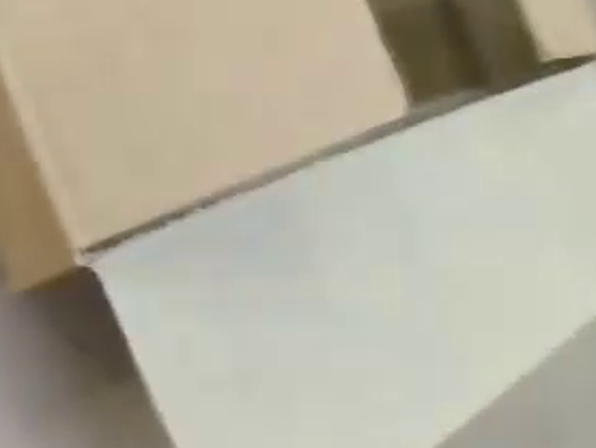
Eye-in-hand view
nearer the camera? point (74,91) or point (379,322)
Answer:
Point (74,91), it seems.
Of point (571,322) and point (164,354), which sits deeper in the scene?
Answer:
Point (571,322) lies farther out.
Relative to the camera, is point (37,179) nearer than point (306,378)?
Answer:
yes
How far into the scene is point (506,257), counting from the camera? A rough figure will do.
Answer:
Its depth is about 37 cm.
What distance separates point (506,257) from point (571,322)? A rough figure will do.
Answer:
6 cm or so.
